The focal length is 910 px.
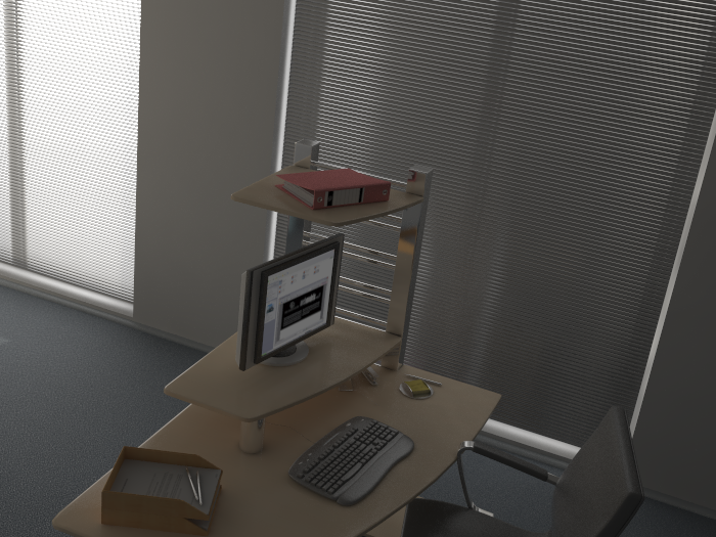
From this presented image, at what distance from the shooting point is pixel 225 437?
3084 mm

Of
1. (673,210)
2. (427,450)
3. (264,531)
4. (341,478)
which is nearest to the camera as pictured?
(264,531)

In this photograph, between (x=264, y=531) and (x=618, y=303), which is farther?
(x=618, y=303)

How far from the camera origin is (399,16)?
13.5 ft

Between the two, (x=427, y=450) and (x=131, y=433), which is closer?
(x=427, y=450)

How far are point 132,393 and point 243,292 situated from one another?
186 centimetres

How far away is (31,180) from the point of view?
5292 mm

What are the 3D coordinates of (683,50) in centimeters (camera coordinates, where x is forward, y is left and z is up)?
(369, -133, 89)

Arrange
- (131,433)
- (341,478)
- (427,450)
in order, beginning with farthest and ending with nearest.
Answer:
1. (131,433)
2. (427,450)
3. (341,478)

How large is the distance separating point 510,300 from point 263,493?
6.27 feet

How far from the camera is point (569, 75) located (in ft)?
12.8

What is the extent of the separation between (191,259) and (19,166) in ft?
4.14

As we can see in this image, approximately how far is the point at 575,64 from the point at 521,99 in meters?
0.28

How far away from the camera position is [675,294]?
156 inches

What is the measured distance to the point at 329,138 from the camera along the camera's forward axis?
4.45 metres

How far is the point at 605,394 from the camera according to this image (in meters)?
4.32

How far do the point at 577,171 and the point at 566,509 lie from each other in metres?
1.69

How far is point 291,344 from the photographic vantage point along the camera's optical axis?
3.26 m

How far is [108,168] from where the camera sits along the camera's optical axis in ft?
16.5

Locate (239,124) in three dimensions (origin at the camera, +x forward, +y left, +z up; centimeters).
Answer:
(455, 59, 72)

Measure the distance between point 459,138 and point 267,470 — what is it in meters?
1.92

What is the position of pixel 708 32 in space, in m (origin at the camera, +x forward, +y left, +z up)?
(3.64, -1.41, 0.95)
